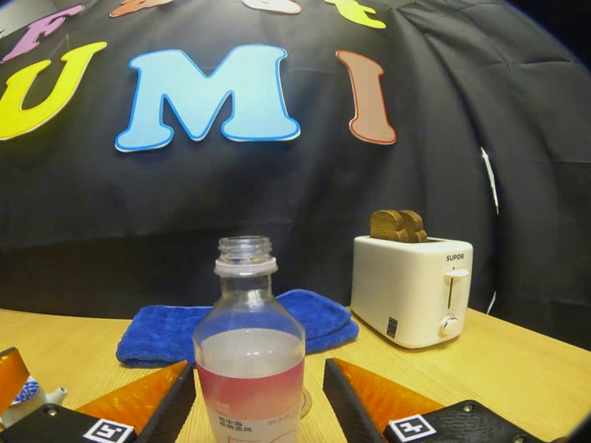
* **camera range to pixel (x=142, y=397):** 80 mm
* **far object pixel (x=77, y=235) vs pixel (x=141, y=340):** pixel (x=77, y=235)
* **estimated depth of pixel (x=220, y=134):** 483 mm
* **depth reading for pixel (x=95, y=246):** 412 mm
* **true distance pixel (x=77, y=235) to pixel (x=220, y=134):** 375 mm
* **camera-to-pixel (x=217, y=111) distance:** 483 mm
